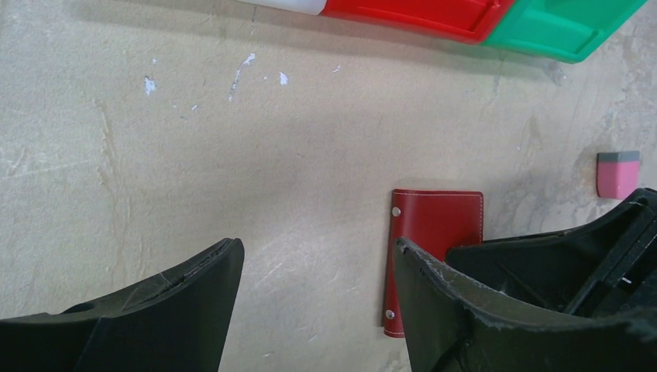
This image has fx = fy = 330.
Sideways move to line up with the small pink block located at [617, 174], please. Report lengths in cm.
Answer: right: 30.7 cm
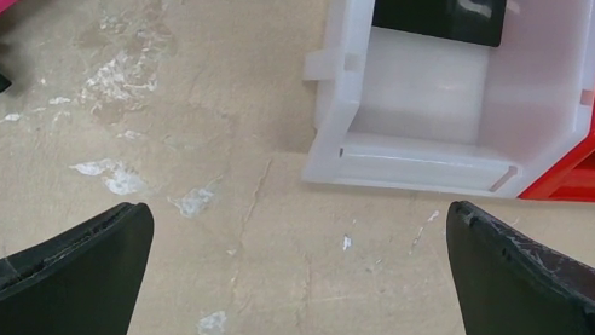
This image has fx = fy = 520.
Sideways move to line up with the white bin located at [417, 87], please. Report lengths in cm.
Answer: right: 6.1 cm
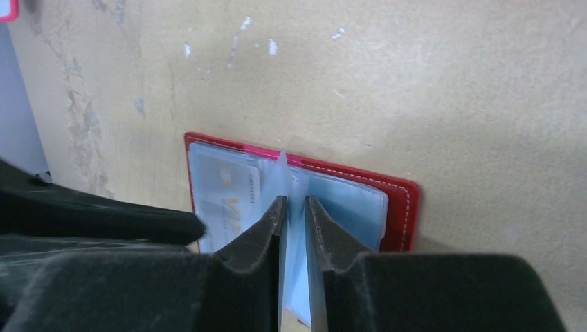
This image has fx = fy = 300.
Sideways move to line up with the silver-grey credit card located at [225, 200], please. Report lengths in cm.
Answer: left: 4.5 cm
